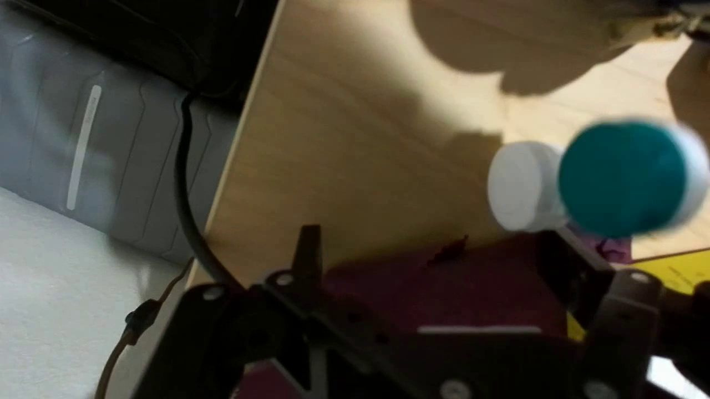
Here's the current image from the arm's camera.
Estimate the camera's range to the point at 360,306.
The depth is 0.096 m.
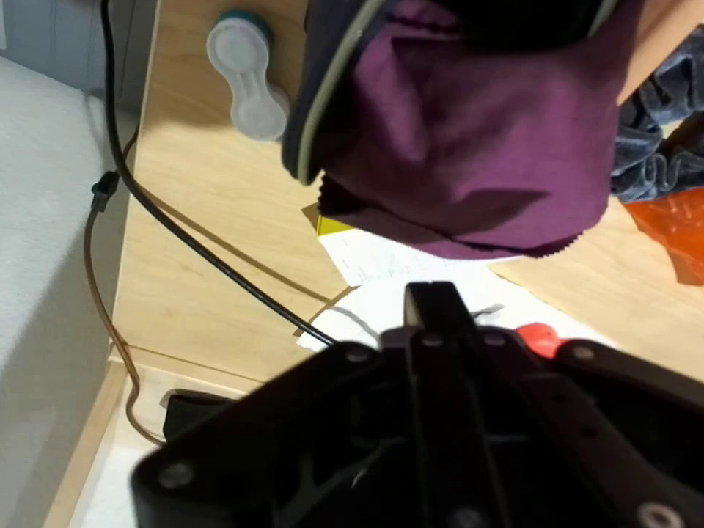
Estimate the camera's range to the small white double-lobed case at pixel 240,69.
The depth is 0.254 m.
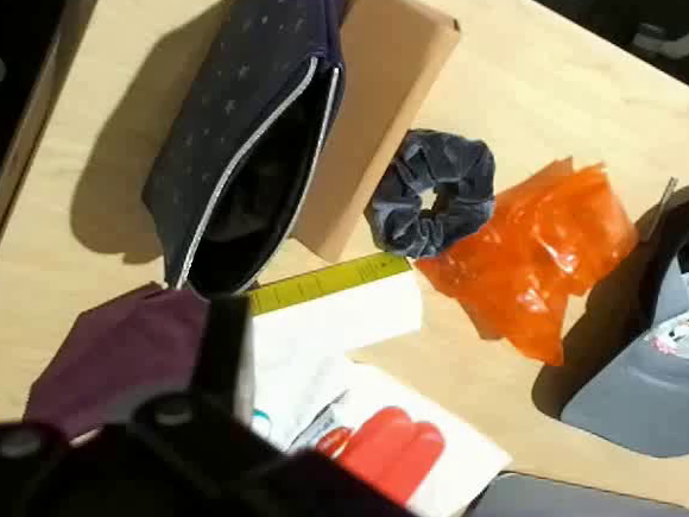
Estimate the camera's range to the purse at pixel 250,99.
The depth is 0.439 m.
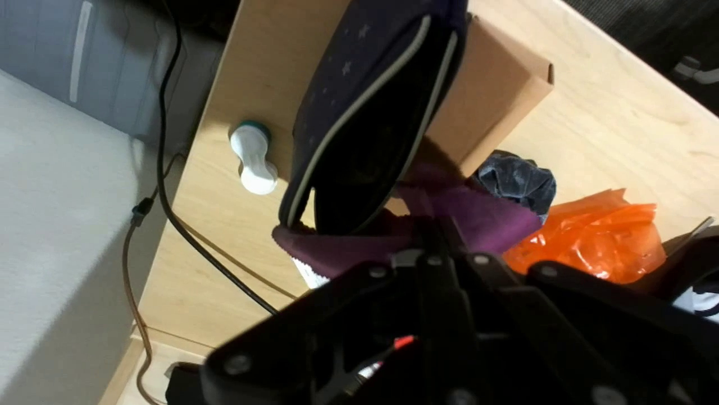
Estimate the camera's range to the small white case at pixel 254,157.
The depth is 0.336 m.
